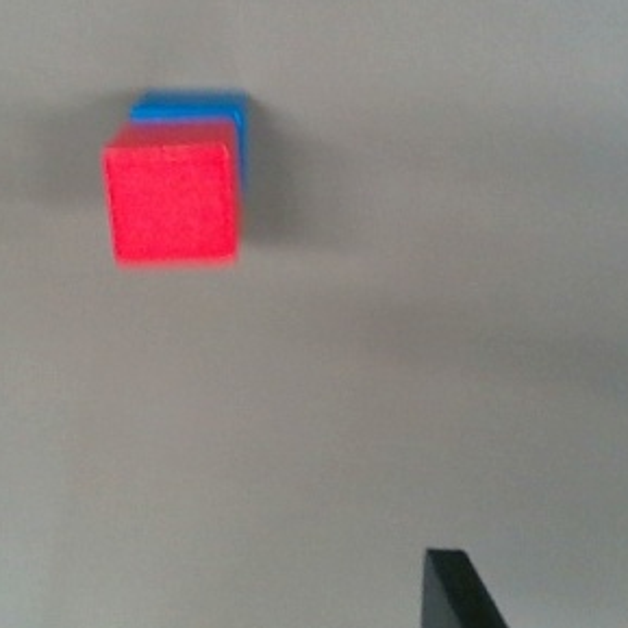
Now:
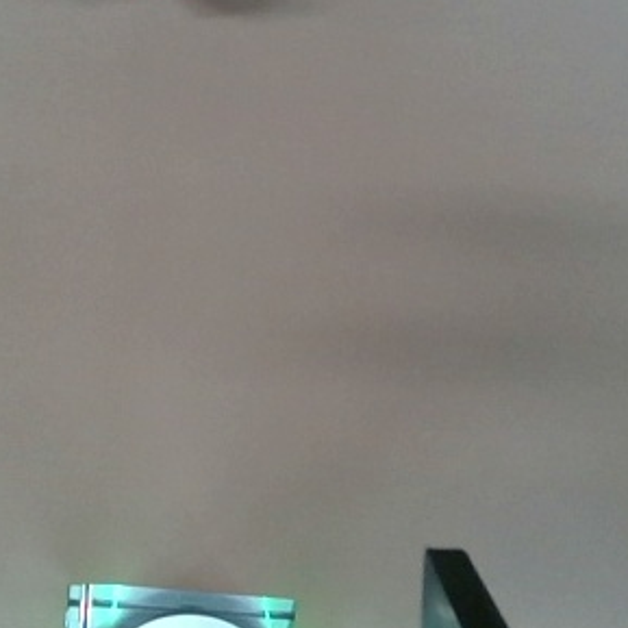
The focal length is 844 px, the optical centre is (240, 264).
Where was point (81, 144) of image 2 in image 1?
[40, 365]
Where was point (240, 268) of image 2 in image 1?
[222, 522]
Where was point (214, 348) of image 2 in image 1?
[181, 600]
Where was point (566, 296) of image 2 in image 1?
[618, 599]
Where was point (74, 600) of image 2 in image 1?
out of view
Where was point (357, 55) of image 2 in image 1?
[399, 306]
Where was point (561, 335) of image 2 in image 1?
out of view
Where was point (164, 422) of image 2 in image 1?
out of view
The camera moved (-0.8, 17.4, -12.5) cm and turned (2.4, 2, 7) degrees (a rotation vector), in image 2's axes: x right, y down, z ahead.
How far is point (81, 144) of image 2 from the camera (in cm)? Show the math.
Match in image 1: (40, 365)
Lens distortion: small
Corrected for the turn = (40, 365) rotated by (-2.4, -2, -7) degrees = (24, 428)
Disparity in y = 428 - 144 = 284 px
Pixels from centre = 428 - 264 = 164 px
Depth = (focal length · move down - pixels from centre · move ahead) / disparity = (844 · 17.4 - 164 · (-12.5)) / 284 = (14685.6 - (-2050)) / 284 = 16735.6 / 284 = 58.9 cm
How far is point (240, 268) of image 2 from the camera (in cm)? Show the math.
Match in image 1: (222, 522)
Lens distortion: small
Corrected for the turn = (222, 522) rotated by (-2.4, -2, -7) degrees = (226, 563)
Disparity in y = 563 - 268 = 295 px
Pixels from centre = 563 - 264 = 299 px
Depth = (focal length · move down - pixels from centre · move ahead) / disparity = (844 · 17.4 - 299 · (-12.5)) / 295 = (14685.6 - (-3737.5)) / 295 = 18423.1 / 295 = 62.5 cm
